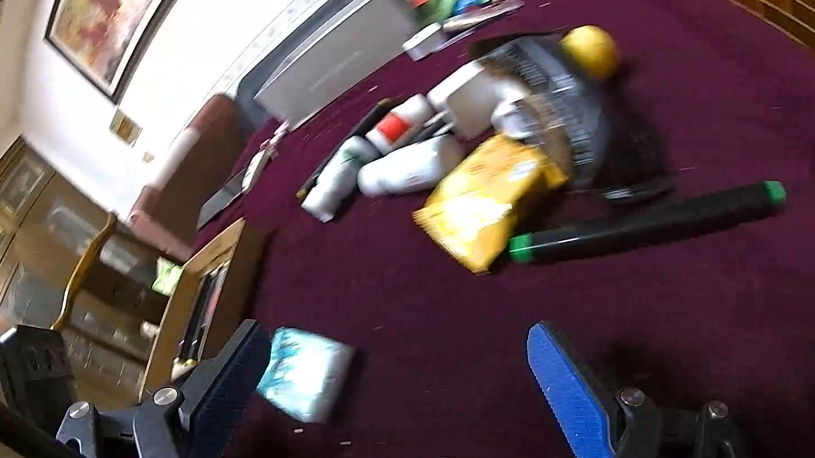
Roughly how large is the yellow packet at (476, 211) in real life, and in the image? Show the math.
Real span ≈ 7.7 cm
Opposite edges: (443, 249), (533, 147)
Span in the image = √((533 − 443)² + (249 − 147)²) = 136 px
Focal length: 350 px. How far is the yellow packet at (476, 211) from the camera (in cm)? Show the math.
Distance = focal length × real span / span in the image = 350 × 7.7 / 136 = 19.8 cm
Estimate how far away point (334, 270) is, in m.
0.28
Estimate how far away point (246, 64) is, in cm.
164.9
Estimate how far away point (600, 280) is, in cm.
13.9
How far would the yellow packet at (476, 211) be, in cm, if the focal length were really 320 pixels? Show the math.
Distance = focal length × real span / span in the image = 320 × 7.7 / 136 = 18.1 cm
